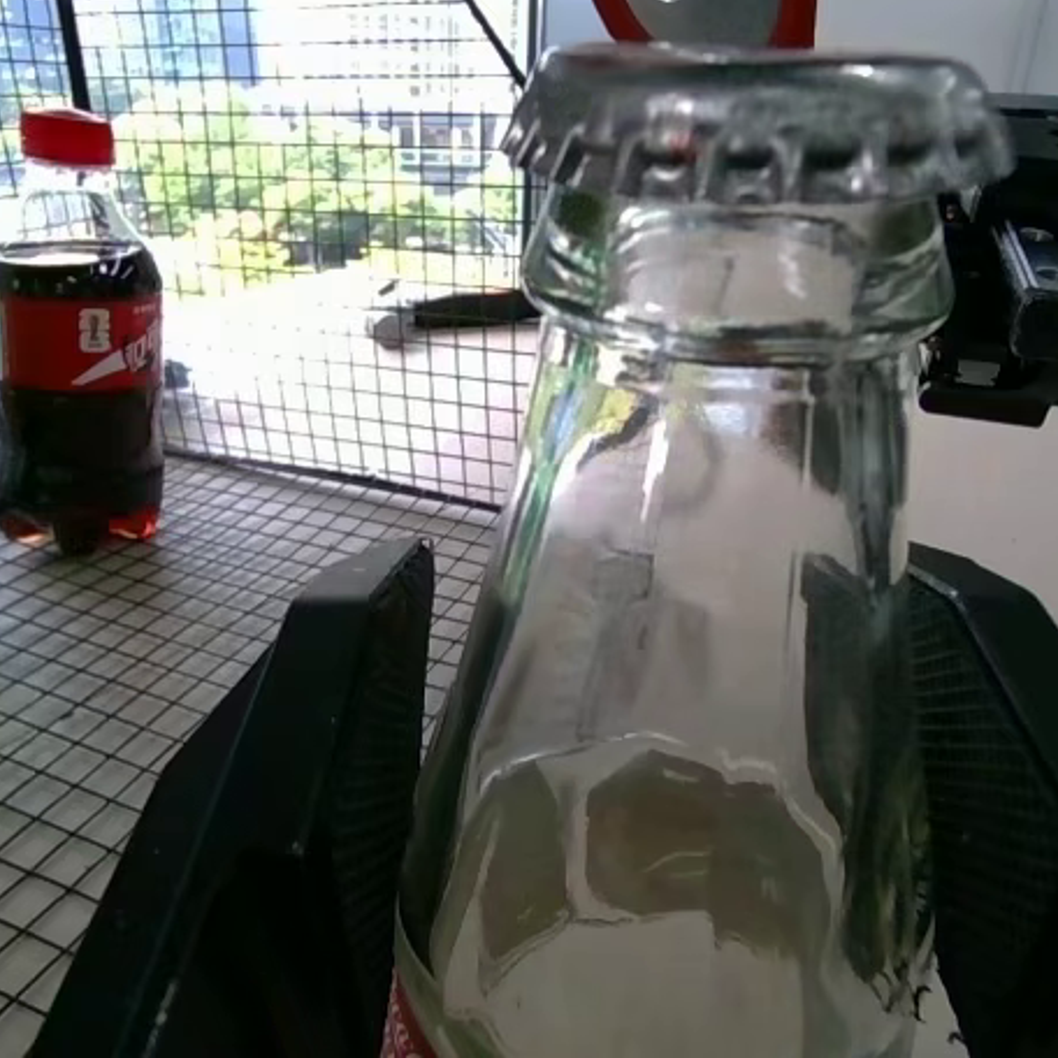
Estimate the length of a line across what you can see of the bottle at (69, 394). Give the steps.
Physical size: about 15.8 cm
Edges: (69, 110), (69, 553)
Size in pixels = 553 - 110 = 443 px
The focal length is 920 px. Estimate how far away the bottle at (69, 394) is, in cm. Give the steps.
Depth = focal length * physical size / size in pixels = 920 * 15.8 / 443 = 32.8 cm
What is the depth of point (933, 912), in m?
0.08
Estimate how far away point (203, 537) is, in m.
0.37
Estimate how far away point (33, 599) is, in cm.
31.4
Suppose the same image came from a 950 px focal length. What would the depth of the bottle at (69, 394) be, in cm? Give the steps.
Depth = focal length * physical size / size in pixels = 950 * 15.8 / 443 = 33.9 cm
